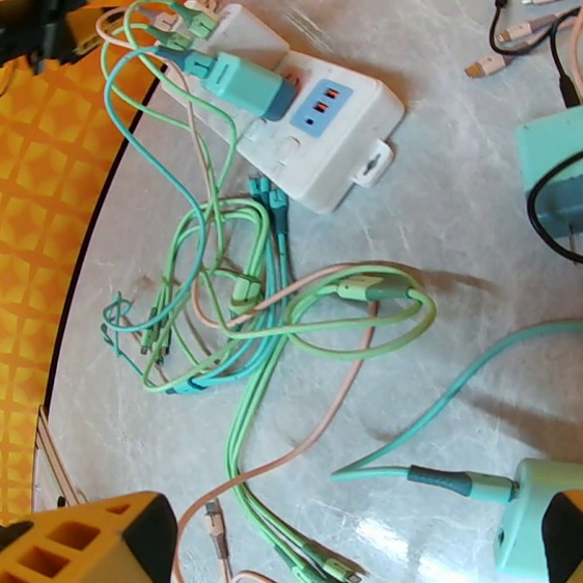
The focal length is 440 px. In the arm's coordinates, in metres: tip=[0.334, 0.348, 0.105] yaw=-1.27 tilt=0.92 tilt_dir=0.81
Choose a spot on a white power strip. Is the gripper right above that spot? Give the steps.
White power strip: at (313, 140)
Spot straight below the gripper: (457, 476)
Error right in the image ≈ -0.068 m
Error up in the image ≈ 0.161 m
Image right, in the arm's axes = (cos(yaw), sin(yaw)) = (cos(-1.27), sin(-1.27)) = (0.296, -0.955)
Image up, in the arm's axes = (-sin(yaw), cos(yaw)) = (0.955, 0.296)
Move = error right × image right + error up × image up = -0.068 × (0.296, -0.955) + 0.161 × (0.955, 0.296) = (0.134, 0.113) m
New position = tip + move = (0.334, 0.348) + (0.134, 0.113) = (0.468, 0.461) m
Distance to move = √(0.134² + 0.113²) = 0.175 m
Lined up (within 0.02 m)? 0.175 ≥ 0.02, so no
